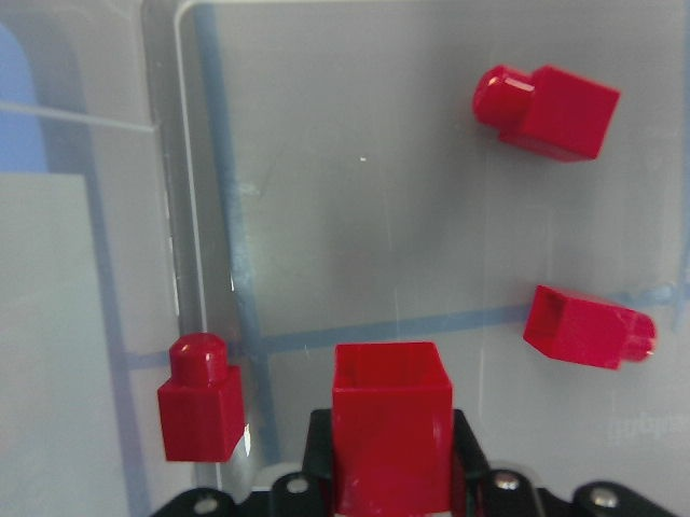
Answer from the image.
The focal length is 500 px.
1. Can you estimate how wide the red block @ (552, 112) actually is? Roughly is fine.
0.04 m
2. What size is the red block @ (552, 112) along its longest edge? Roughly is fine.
0.06 m
